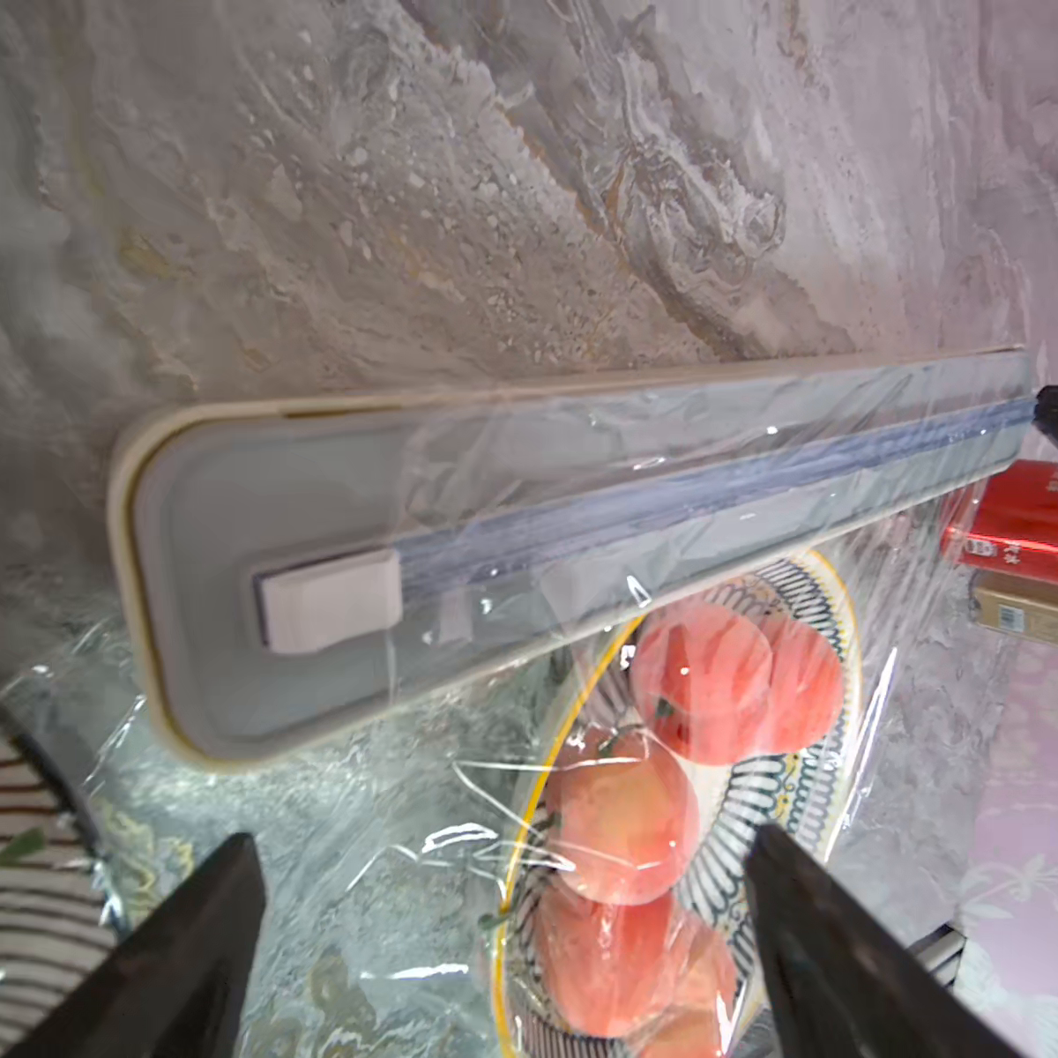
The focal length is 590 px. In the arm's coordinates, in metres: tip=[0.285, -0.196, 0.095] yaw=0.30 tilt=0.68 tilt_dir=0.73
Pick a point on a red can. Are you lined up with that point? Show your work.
Red can: at (1024, 536)
Spot straight below the gripper: (326, 665)
Gap right in the picture ≈ 0.382 m
Gap up in the picture ≈ -0.009 m, after correcting for the viewing angle (in raw pixels, the point is above the landing spot)
Picture right, in the arm's axes = (cos(yaw), sin(yaw)) = (cos(0.30), sin(0.30)) = (0.955, 0.296)
Picture up, in the arm's axes = (-sin(yaw), cos(yaw)) = (-0.296, 0.955)
Move = gap right * picture right + gap up * picture up = 0.382 * (0.955, 0.296) + (-0.009) * (-0.296, 0.955) = (0.367, 0.104) m
Goal = tip + move = (0.285, -0.196) + (0.367, 0.104) = (0.652, -0.092) m
Length of the move = sqrt(0.367^2 + 0.104^2) = 0.381 m
Lined up (within 0.02 m)? 0.381 >= 0.02, so no
